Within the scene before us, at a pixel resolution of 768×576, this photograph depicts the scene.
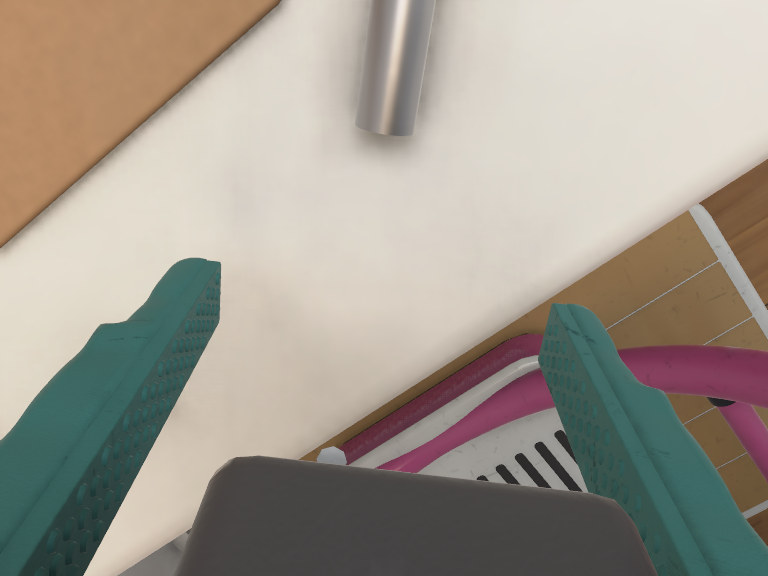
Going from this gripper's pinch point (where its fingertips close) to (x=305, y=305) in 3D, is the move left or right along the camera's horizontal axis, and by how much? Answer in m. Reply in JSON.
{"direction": "left", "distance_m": 0.025}

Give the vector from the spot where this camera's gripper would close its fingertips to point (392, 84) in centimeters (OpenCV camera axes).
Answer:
(0.2, -5.7, 0.0)

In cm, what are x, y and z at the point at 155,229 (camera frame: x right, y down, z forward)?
(-6.8, -1.7, 20.2)

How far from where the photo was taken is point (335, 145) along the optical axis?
0.625 feet

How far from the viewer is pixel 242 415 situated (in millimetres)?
228

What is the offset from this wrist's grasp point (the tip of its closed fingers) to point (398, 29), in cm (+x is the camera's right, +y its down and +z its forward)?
(0.4, -6.8, -0.5)

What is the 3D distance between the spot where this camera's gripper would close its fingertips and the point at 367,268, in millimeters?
39

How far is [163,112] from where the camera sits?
188mm

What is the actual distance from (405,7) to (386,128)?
0.095 feet

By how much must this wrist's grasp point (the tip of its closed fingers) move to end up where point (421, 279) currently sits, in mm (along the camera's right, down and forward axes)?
(12, -9, 38)

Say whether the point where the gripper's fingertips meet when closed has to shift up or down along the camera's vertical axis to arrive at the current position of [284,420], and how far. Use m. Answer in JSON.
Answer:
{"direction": "down", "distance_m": 0.039}

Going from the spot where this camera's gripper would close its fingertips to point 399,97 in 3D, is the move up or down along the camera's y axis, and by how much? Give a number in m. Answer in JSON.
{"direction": "up", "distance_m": 0.054}

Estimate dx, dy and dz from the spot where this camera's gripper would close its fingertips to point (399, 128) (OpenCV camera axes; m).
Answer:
(0.004, -0.047, 0.005)

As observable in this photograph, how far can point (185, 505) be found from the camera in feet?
0.80

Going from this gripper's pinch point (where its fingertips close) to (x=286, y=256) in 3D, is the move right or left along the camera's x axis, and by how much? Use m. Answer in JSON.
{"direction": "left", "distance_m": 0.029}

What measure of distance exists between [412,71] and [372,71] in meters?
0.01

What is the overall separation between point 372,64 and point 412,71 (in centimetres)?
1.0

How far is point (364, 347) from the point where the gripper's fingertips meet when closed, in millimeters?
50

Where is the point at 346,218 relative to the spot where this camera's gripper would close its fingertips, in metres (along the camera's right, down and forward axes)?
(-0.011, -0.026, 0.031)

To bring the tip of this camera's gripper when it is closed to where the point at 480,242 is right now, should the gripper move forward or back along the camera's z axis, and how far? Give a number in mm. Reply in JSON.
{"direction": "forward", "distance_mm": 33}
